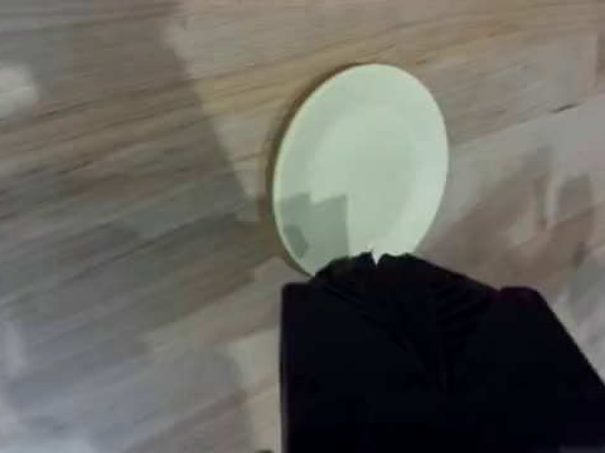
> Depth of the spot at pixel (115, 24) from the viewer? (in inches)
6
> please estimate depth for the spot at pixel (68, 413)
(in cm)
19
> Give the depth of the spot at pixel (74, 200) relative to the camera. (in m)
0.17
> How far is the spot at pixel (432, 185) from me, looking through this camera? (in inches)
11
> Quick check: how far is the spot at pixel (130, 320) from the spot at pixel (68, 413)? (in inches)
2
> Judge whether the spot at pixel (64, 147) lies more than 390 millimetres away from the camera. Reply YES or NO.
NO
